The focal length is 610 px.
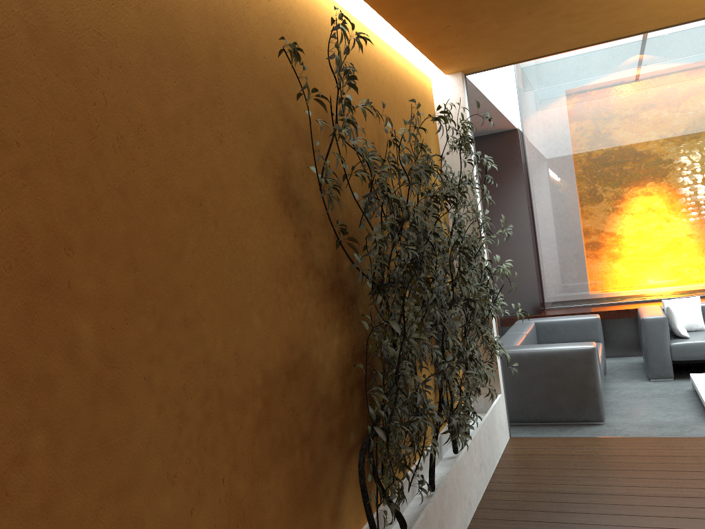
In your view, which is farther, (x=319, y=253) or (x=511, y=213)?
(x=511, y=213)

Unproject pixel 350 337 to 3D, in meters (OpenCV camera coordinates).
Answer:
(-0.01, 0.35, 2.93)

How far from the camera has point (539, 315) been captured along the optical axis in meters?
7.75

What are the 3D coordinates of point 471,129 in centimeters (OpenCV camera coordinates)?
(89, -101, 458)

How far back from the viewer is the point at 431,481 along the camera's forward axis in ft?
11.3

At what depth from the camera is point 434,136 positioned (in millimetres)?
4866

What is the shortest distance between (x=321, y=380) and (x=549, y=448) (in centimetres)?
276

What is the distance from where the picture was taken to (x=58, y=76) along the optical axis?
150cm

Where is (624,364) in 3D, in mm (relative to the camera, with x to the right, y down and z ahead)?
(3156, 1164, 7095)

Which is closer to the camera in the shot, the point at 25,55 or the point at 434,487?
the point at 25,55

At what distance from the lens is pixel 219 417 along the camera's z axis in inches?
76.0

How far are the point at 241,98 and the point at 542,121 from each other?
6684mm

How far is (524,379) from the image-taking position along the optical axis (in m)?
5.26

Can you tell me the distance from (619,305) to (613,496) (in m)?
4.55

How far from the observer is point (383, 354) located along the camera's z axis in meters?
2.64

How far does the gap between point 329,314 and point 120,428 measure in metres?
1.30

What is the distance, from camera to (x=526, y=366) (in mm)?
5249

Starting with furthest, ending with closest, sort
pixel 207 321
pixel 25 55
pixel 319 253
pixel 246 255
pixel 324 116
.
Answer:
pixel 324 116 > pixel 319 253 > pixel 246 255 > pixel 207 321 > pixel 25 55

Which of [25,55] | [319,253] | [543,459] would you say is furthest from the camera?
[543,459]

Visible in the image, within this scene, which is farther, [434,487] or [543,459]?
[543,459]

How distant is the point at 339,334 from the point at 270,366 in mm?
630

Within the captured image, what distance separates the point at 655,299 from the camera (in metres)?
7.73

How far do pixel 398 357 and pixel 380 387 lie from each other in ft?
0.53
